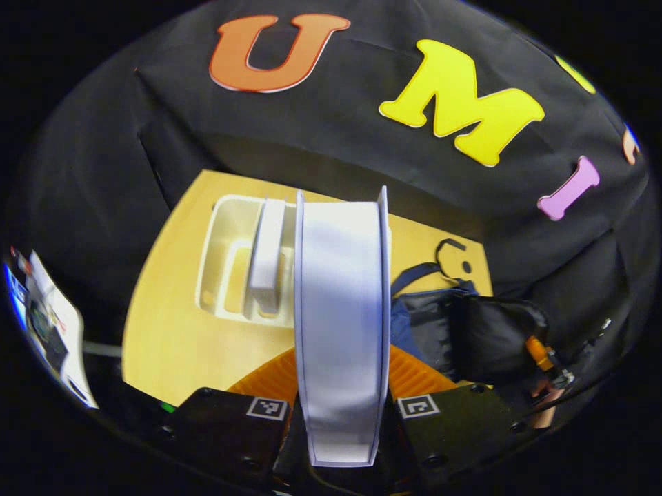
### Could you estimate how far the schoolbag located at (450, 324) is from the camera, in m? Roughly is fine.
0.51 m

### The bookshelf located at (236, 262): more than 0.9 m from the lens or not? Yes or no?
No

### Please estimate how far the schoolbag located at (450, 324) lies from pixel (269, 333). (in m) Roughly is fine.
0.47 m

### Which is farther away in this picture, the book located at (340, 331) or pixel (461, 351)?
Pixel (461, 351)

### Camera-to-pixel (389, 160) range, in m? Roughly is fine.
0.50 m

